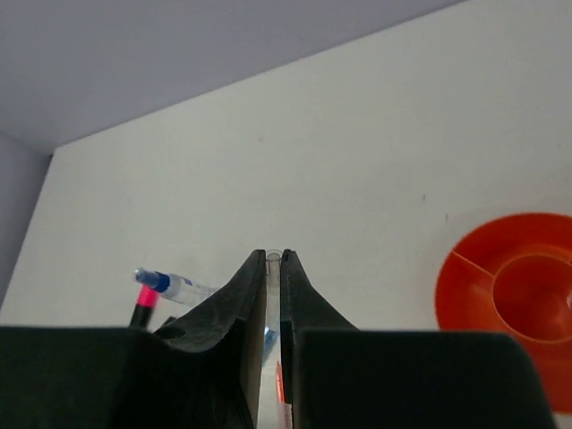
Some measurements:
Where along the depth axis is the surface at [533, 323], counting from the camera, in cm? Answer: It's 33.7 cm away.
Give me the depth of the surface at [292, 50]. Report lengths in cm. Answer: 64.7 cm, roughly.
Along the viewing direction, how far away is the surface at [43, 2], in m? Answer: It's about 0.581 m away.
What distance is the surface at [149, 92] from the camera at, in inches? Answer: Somewhere near 29.7 in.
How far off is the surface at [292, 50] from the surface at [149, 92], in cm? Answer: It's about 29.3 cm.
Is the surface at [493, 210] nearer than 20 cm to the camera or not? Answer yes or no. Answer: No
